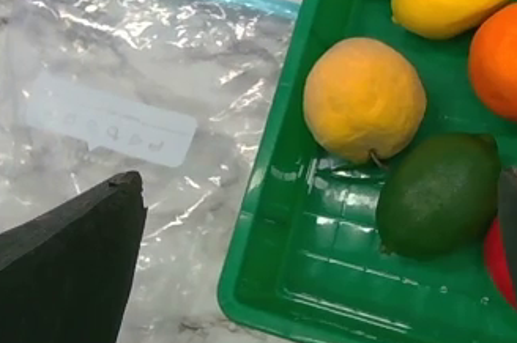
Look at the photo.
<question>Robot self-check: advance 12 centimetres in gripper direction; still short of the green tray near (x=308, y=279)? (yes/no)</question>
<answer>no</answer>
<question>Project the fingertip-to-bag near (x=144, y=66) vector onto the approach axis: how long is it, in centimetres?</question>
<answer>about 26.7 centimetres</answer>
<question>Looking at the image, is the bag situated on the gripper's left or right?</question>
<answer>left</answer>
